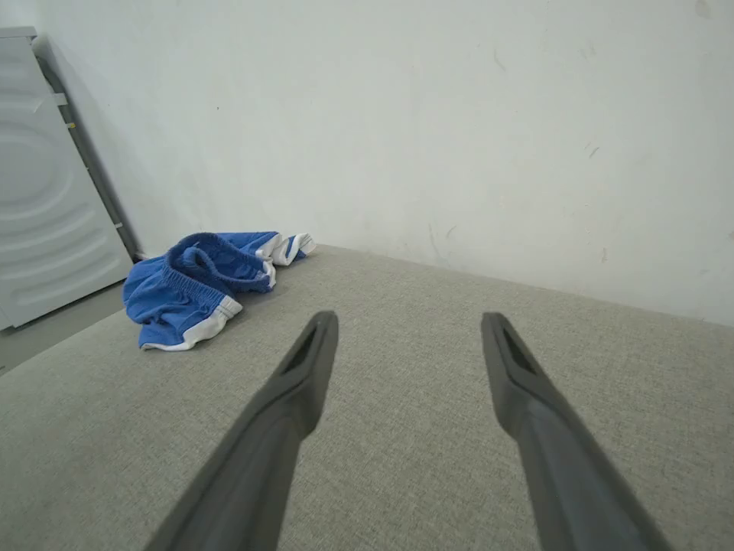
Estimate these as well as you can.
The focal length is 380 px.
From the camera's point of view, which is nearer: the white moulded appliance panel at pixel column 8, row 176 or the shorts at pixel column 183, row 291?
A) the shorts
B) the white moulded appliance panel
A) the shorts
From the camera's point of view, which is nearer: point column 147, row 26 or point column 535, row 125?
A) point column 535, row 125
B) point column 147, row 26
A) point column 535, row 125
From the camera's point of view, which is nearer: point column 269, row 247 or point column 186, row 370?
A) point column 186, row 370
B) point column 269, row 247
A) point column 186, row 370
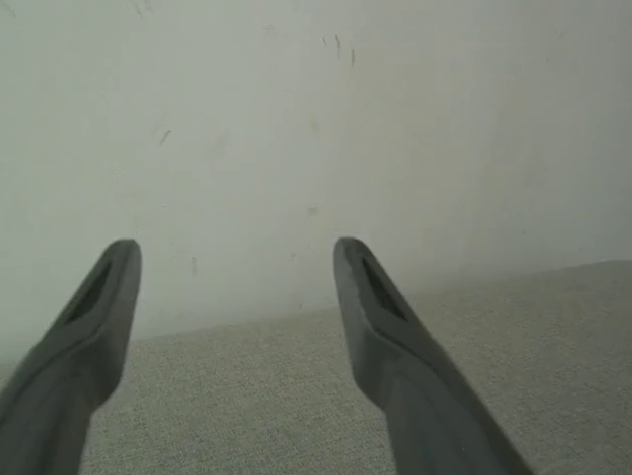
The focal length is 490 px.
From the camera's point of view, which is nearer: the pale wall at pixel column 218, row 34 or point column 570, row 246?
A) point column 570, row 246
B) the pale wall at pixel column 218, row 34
B) the pale wall at pixel column 218, row 34
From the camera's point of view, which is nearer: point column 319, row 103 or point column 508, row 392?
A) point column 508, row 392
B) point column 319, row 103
A) point column 508, row 392
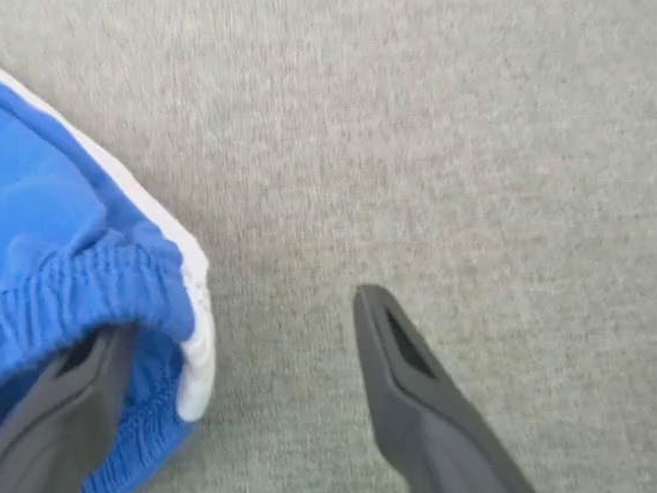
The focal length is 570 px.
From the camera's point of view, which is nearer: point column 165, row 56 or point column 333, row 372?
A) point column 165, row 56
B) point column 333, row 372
B) point column 333, row 372
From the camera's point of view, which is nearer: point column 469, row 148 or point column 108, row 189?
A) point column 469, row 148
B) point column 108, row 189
B) point column 108, row 189
